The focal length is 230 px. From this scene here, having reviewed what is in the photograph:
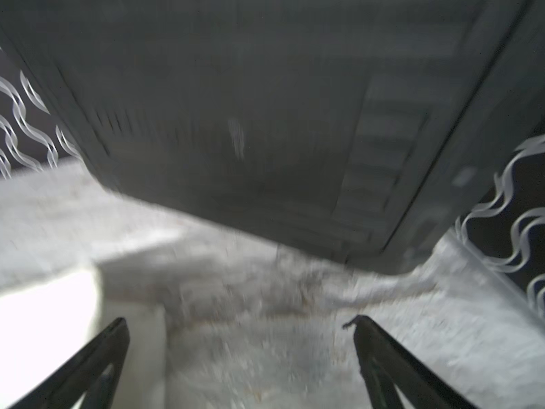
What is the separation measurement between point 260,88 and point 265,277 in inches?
6.26

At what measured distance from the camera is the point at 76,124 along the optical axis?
0.205m

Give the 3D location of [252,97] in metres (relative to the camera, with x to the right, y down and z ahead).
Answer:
(-0.013, -0.062, 0.141)

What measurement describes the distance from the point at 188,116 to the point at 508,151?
183 millimetres

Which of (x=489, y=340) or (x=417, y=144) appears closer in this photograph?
(x=417, y=144)

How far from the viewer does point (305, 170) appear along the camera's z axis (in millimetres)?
164

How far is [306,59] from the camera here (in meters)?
0.119

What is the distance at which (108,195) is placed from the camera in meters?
0.304

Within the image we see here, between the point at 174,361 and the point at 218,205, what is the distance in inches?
5.00

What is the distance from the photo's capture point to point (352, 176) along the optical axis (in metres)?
0.156

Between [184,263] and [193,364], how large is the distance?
88 mm

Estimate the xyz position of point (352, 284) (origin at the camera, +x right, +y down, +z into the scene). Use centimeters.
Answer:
(7.2, 6.9, 22.4)

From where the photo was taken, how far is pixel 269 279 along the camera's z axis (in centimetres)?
22.4

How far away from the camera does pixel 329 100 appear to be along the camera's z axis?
0.423 ft

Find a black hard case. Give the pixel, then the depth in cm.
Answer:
(245,124), 15.3 cm

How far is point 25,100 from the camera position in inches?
12.82

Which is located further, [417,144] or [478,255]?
[478,255]

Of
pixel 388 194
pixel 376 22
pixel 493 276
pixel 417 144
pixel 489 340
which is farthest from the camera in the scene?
pixel 493 276
